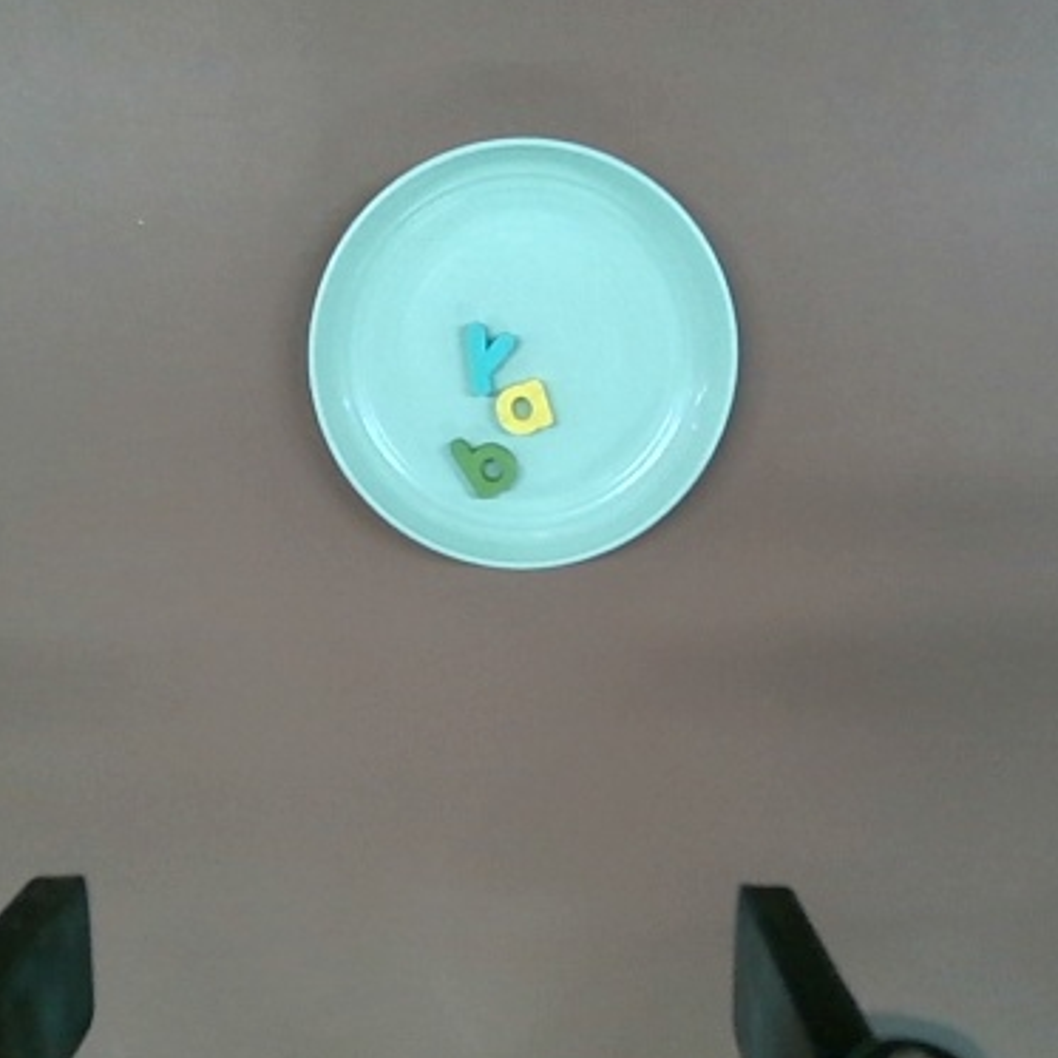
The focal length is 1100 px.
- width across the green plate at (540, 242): 8 inches
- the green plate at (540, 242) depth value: 20 inches
